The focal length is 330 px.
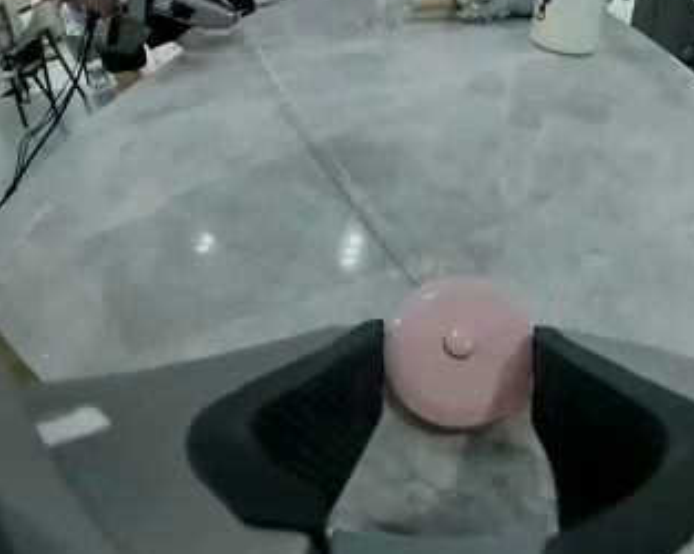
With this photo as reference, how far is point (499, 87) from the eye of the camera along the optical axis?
0.226 meters

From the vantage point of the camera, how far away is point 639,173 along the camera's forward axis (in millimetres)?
146

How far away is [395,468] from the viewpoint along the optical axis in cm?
10.5

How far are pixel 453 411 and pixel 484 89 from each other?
0.245 metres

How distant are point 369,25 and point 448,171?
0.336m

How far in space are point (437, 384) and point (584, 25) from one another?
1.244 ft

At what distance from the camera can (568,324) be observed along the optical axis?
0.115 meters

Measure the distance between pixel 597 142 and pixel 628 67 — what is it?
0.198 metres

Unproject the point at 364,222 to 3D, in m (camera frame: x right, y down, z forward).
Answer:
(0.008, -0.026, 0.165)

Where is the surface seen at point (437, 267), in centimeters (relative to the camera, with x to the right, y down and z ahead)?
(3.8, -0.3, 14.3)

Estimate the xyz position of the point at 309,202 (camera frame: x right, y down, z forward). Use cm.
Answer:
(-2.1, -3.8, 17.9)

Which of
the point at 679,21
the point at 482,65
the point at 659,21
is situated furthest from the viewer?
the point at 659,21

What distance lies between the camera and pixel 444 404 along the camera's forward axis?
0.325 ft

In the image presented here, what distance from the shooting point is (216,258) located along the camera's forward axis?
0.168 metres

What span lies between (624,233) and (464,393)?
11.6cm

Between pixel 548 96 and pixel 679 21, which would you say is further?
pixel 679 21

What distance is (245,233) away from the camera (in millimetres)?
174

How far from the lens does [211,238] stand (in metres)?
0.176

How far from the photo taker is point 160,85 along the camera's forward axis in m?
0.318

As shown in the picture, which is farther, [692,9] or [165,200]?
[692,9]

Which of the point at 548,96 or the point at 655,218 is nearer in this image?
the point at 655,218

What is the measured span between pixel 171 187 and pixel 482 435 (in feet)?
0.686

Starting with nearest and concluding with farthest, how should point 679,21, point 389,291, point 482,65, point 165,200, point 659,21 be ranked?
point 389,291 → point 165,200 → point 482,65 → point 679,21 → point 659,21
